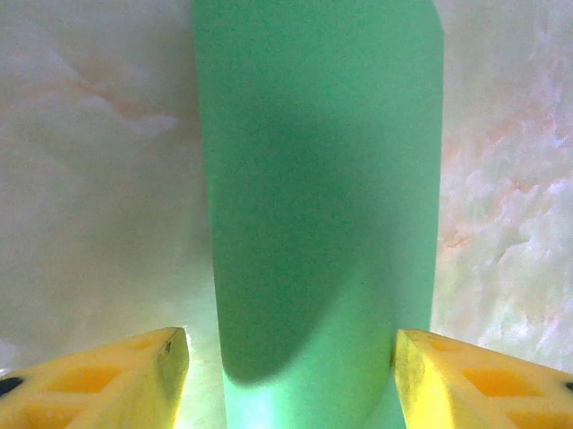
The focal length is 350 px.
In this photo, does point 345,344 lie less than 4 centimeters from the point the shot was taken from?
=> no
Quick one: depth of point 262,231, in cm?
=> It's roughly 8.9 centimeters from the lens.
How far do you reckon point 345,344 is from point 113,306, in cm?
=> Around 6.3 centimeters, point to point.
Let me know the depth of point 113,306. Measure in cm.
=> That's 9.2 centimeters.
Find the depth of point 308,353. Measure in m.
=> Close to 0.095 meters.
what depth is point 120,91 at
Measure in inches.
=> Its depth is about 3.3 inches.
